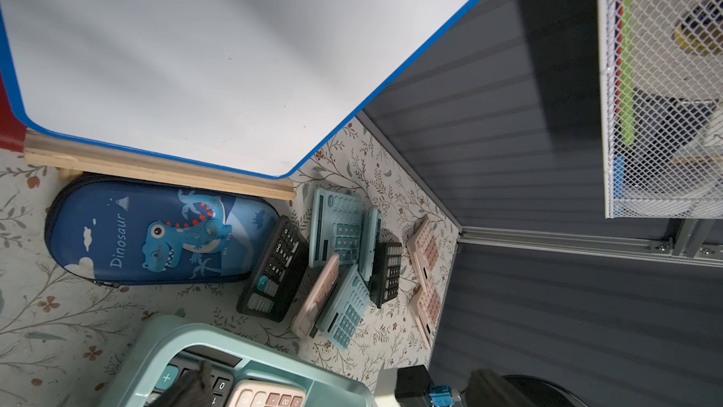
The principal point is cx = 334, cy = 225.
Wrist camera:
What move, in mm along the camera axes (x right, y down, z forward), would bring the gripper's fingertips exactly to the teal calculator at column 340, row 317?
[9, 94, 378]
